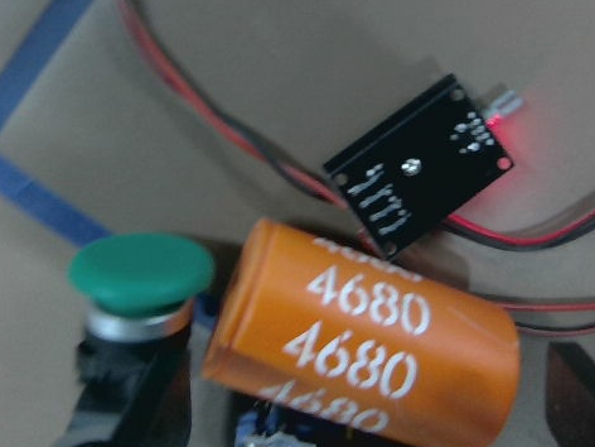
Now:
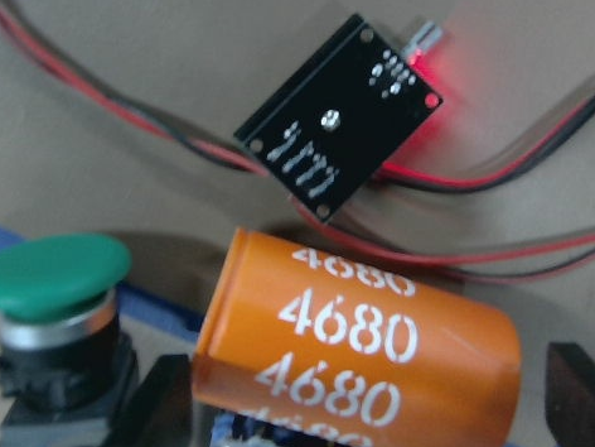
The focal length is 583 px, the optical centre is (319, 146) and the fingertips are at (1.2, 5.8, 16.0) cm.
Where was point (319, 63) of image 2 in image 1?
[410, 113]
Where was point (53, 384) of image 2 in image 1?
[130, 377]
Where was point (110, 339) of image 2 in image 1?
[181, 341]
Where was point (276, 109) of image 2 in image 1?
[365, 148]
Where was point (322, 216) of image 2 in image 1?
[388, 253]
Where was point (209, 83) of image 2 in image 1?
[304, 114]
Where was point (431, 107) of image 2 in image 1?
[503, 169]
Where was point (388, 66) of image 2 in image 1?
[471, 126]
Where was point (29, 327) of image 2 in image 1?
[116, 319]
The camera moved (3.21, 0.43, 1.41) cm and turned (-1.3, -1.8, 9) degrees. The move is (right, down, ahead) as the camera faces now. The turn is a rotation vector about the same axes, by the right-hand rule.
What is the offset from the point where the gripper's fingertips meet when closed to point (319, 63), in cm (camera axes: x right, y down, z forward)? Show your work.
Match in image 1: (410, 113)
Lens distortion: small
Corrected for the turn = (410, 113) rotated by (1.3, 1.8, -9) degrees = (422, 84)
Shift in x = 422 − 319 = 103 px
Pixels from centre = 422 − 319 = 103 px
Depth = (focal length × move right − pixels from centre × move ahead) ÷ shift = (583 × 3.21 − 103 × 1.41) ÷ 103 = (1871.43 − 145.23) ÷ 103 = 1726.2 ÷ 103 = 16.8 cm
Right of the camera = (x − centre x) × depth ÷ focal length = (319 − 319) × 16.8 ÷ 583 = 0.0 cm
Down from the camera = (y − centre y) × depth ÷ focal length = (63 − 146) × 16.8 ÷ 583 = -2.4 cm
Offset = (right, down, depth) − fingertips = (0.0, -2.4, 16.8) − (1.2, 5.8, 16.0) = (-1.2, -8.2, 0.8) cm
Between the fingers? no
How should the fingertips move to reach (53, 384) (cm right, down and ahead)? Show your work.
Match in image 1: (130, 377)
Lens distortion: small
Corrected for the turn = (130, 377) rotated by (1.3, 1.8, -9) degrees = (188, 385)
Shift in x = 188 − 53 = 135 px
Pixels from centre = 188 − 319 = -131 px
Depth = (focal length × move right − pixels from centre × move ahead) ÷ shift = (583 × 3.21 − (-131) × 1.41) ÷ 135 = (1871.43 − (-184.71)) ÷ 135 = 2056.14 ÷ 135 = 15.2 cm
Right of the camera = (x − centre x) × depth ÷ focal length = (53 − 319) × 15.2 ÷ 583 = -6.9 cm
Down from the camera = (y − centre y) × depth ÷ focal length = (384 − 146) × 15.2 ÷ 583 = 6.2 cm
Offset = (right, down, depth) − fingertips = (-6.9, 6.2, 15.2) − (1.2, 5.8, 16.0) = (-8.1, 0.4, -0.8) cm
Between the fingers? no
